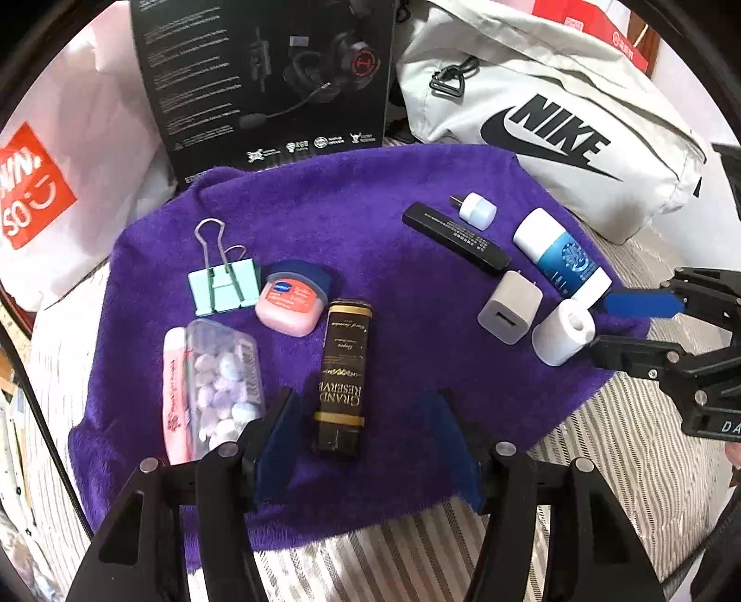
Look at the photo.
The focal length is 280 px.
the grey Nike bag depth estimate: 158 millimetres.
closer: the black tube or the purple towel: The black tube.
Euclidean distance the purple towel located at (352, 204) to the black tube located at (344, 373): 131 millimetres.
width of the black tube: 22 millimetres.
